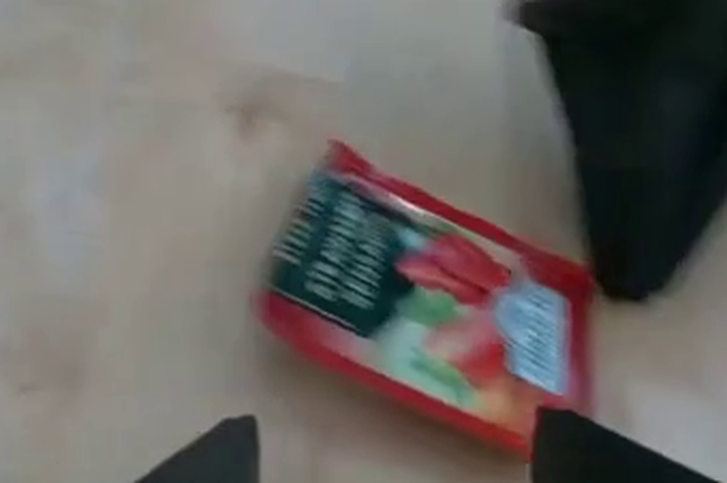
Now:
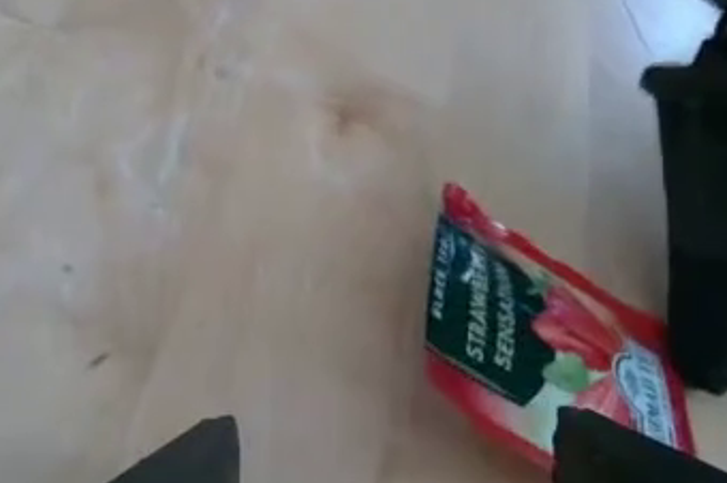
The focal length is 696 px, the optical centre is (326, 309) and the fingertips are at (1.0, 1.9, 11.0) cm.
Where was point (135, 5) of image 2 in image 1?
[31, 52]
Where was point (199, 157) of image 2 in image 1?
[108, 183]
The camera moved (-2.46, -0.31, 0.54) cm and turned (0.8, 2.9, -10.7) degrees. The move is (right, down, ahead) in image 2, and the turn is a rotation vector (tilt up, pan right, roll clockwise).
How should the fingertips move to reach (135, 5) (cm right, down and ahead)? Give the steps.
In image 1: (31, 52)
Lens distortion: small
Without the rotation = (31, 52) rotated by (-0.8, -2.9, 10.7) degrees = (44, 3)
Parallax in x = 44 - 135 = -91 px
Pixels from centre = 44 - 326 = -282 px
Depth = (focal length · move right - pixels from centre · move ahead) / parallax = (696 · (-2.46) - (-282) · 0.54) / (-91) = (-1712.16 - (-152.28)) / (-91) = -1559.88 / (-91) = 17.1 cm
Right of the camera = (x - centre x) · depth / focal length = (135 - 326) · 17.1 / 696 = -4.7 cm
Down from the camera = (y - centre y) · depth / focal length = (5 - 309) · 17.1 / 696 = -7.5 cm
From the fingertips = (right, down, depth) - fingertips = (-4.7, -7.5, 17.1) - (1.0, 1.9, 11.0) = (-5.7, -9.4, 6.1) cm
Between the fingers? no
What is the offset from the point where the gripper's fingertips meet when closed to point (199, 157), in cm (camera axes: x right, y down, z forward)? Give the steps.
In image 1: (108, 183)
Lens distortion: small
Without the rotation = (108, 183) rotated by (-0.8, -2.9, 10.7) degrees = (96, 149)
Parallax in x = 96 - 199 = -103 px
Pixels from centre = 96 - 326 = -230 px
Depth = (focal length · move right - pixels from centre · move ahead) / parallax = (696 · (-2.46) - (-230) · 0.54) / (-103) = (-1712.16 - (-124.2)) / (-103) = -1587.96 / (-103) = 15.4 cm
Right of the camera = (x - centre x) · depth / focal length = (199 - 326) · 15.4 / 696 = -2.8 cm
Down from the camera = (y - centre y) · depth / focal length = (157 - 309) · 15.4 / 696 = -3.4 cm
From the fingertips = (right, down, depth) - fingertips = (-2.8, -3.4, 15.4) - (1.0, 1.9, 11.0) = (-3.8, -5.3, 4.4) cm
Between the fingers? no
